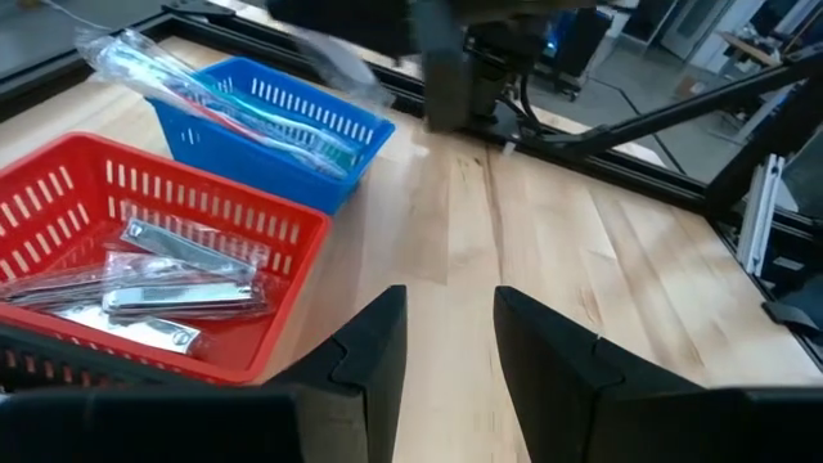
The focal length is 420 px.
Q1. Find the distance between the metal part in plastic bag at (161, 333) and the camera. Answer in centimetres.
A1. 20.5

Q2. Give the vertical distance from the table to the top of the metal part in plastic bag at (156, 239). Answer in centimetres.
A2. 1.8

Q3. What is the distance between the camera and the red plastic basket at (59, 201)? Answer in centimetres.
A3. 22.4

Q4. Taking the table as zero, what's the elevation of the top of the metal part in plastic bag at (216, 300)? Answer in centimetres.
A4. 1.7

